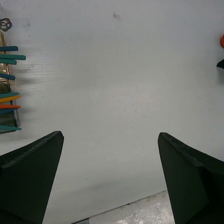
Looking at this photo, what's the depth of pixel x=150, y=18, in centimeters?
About 45.6 cm.
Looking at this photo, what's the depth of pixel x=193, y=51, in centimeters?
About 49.6 cm.
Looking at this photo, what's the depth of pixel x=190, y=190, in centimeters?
About 8.4 cm.
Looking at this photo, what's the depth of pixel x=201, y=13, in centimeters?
About 51.2 cm.
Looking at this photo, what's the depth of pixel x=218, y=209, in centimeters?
About 6.4 cm.
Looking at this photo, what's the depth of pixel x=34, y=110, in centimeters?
About 36.1 cm.
